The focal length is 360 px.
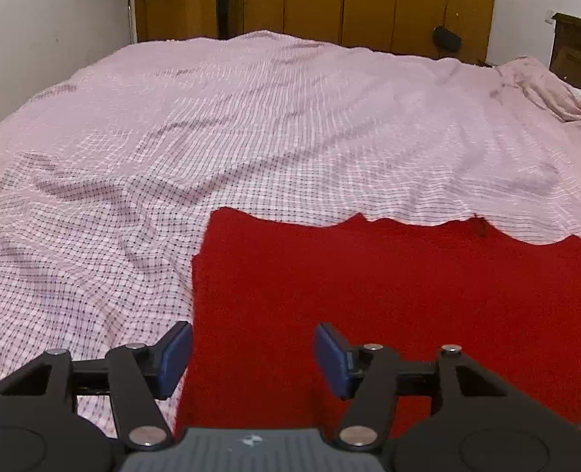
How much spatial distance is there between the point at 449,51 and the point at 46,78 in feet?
9.28

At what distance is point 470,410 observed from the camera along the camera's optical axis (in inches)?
2.51

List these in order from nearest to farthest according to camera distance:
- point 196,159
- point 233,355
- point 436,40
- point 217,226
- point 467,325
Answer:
1. point 233,355
2. point 467,325
3. point 217,226
4. point 196,159
5. point 436,40

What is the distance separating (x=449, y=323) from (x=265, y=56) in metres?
0.93

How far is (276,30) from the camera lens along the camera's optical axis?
238.7cm

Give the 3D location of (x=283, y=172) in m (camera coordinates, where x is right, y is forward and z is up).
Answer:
(-0.008, 0.418, 0.076)

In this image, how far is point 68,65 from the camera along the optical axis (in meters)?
1.97

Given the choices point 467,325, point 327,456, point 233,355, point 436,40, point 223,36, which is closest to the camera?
point 327,456

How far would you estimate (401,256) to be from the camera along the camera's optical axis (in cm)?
31.8

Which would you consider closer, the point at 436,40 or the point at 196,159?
the point at 196,159

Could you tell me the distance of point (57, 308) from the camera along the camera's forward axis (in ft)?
0.76

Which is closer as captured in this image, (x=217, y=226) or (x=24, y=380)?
(x=24, y=380)

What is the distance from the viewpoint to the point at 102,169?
1.231 feet

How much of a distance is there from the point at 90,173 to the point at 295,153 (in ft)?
0.82

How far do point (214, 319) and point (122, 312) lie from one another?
7.8 cm

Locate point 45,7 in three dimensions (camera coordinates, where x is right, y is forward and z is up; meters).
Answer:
(-1.550, 1.549, 1.535)

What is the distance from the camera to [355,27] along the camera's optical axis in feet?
7.33

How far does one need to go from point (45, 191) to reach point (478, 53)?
2906 millimetres

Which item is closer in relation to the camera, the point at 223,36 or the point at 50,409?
the point at 50,409

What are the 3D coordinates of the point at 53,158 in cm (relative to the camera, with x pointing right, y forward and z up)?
(-31.0, 38.7, 10.6)

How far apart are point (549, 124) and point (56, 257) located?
3.404 feet

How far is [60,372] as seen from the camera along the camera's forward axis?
0.07 meters

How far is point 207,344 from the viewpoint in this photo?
0.22 m
